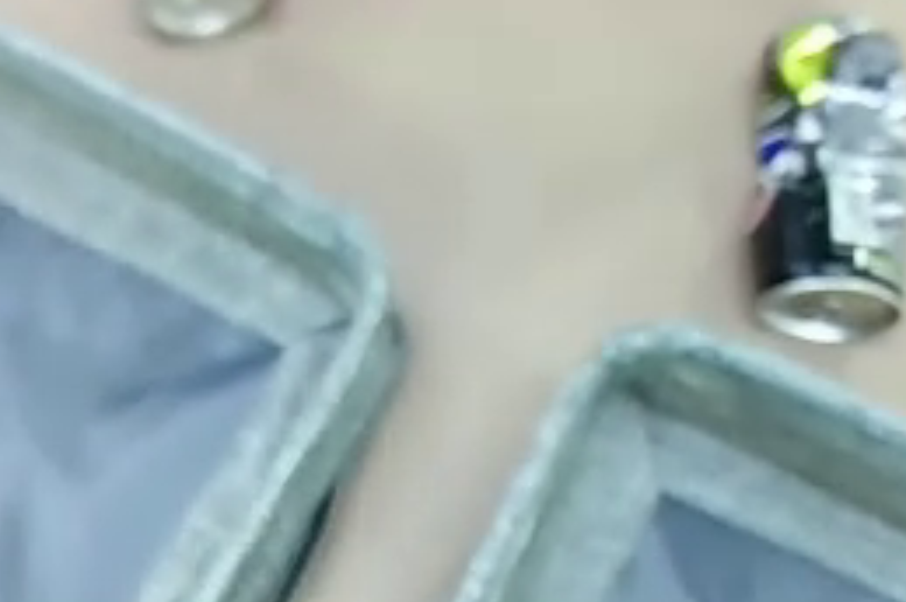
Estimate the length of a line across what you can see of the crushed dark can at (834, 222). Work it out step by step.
True size ~ 11.8 cm
Endpoints: (830, 342), (842, 20)
Apparent size = sqrt((842 - 830)**2 + (342 - 20)**2) = 322 px
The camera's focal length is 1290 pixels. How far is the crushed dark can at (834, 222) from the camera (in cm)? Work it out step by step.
Distance = focal length * true size / apparent size = 1290 * 11.8 / 322 = 47.3 cm
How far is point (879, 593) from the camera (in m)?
0.435
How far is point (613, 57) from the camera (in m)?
0.485
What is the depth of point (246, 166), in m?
0.376
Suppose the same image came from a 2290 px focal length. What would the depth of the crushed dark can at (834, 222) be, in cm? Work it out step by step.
Distance = focal length * true size / apparent size = 2290 * 11.8 / 322 = 83.9 cm
